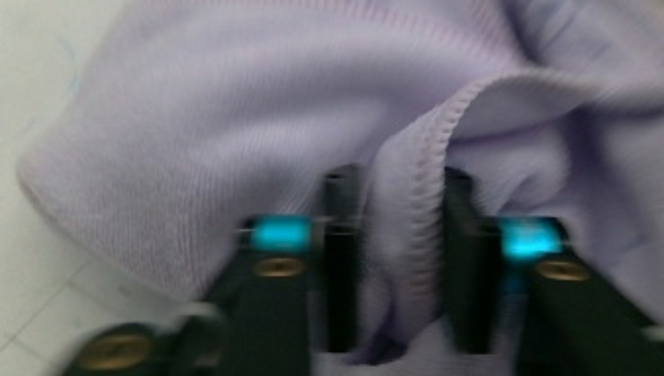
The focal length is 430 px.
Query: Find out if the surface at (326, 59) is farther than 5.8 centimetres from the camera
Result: Yes
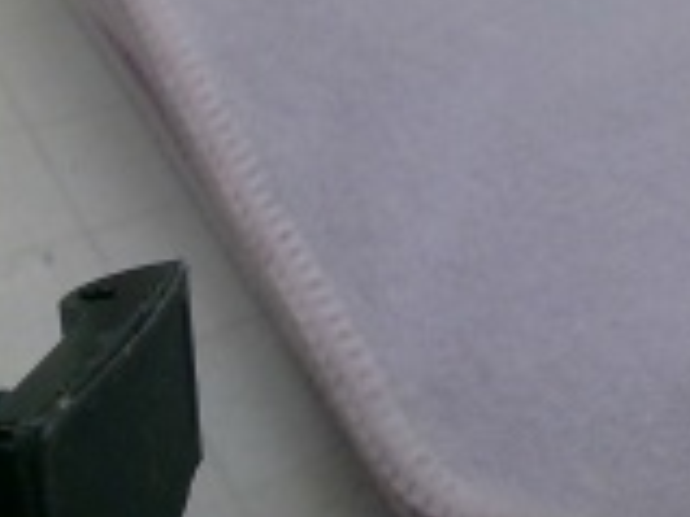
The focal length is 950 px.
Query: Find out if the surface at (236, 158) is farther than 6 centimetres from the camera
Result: Yes
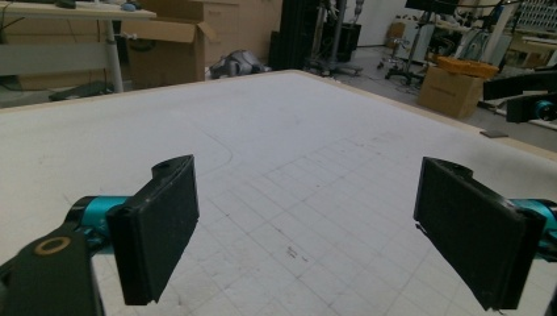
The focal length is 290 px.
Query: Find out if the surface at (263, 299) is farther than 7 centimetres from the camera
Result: Yes
